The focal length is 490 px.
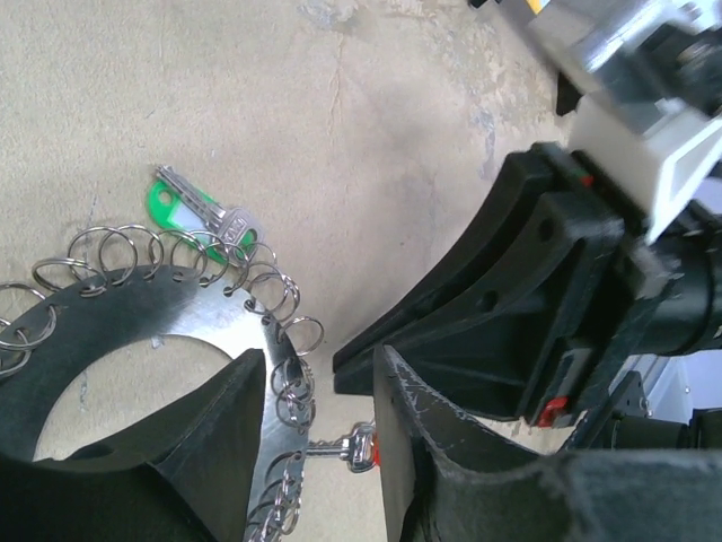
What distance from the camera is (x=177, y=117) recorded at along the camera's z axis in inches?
7.66

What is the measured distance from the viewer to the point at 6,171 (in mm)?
152

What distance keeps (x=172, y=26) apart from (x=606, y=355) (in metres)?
0.210

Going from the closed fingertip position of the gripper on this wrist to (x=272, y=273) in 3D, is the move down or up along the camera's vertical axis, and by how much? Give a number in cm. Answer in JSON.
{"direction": "up", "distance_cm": 2.5}

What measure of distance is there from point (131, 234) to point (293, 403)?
0.342 feet

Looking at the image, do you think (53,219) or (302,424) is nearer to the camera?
(53,219)

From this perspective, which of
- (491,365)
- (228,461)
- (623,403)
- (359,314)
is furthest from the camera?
(623,403)

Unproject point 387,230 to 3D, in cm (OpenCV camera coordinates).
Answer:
(1.5, -2.3, 27.9)

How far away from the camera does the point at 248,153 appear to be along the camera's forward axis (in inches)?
8.56

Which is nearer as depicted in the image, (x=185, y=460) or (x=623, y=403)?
(x=185, y=460)

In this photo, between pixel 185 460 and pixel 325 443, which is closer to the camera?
pixel 185 460

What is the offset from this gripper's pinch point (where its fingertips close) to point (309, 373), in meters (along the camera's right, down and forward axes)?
(-0.012, 0.023, 0.085)

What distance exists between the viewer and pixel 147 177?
7.28 inches

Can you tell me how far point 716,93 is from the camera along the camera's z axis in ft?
0.445

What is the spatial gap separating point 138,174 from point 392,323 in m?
0.117

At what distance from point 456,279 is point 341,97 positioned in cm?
12.4

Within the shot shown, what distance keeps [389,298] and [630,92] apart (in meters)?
0.166

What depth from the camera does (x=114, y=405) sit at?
17.2 cm

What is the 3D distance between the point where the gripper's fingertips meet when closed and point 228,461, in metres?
0.058

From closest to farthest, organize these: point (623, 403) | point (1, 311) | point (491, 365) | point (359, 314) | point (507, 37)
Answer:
point (1, 311)
point (491, 365)
point (359, 314)
point (507, 37)
point (623, 403)

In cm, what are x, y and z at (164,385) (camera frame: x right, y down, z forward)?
(-7.6, 4.4, 18.5)

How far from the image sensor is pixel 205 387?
104 millimetres

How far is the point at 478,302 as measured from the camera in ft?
0.592

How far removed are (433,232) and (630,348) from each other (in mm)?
155

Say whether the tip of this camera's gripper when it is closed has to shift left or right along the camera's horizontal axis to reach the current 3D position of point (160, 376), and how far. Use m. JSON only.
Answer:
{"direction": "left", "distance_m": 0.065}

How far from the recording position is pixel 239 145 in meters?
0.214

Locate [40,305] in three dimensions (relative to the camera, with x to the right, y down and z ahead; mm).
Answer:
(-106, 11, 155)
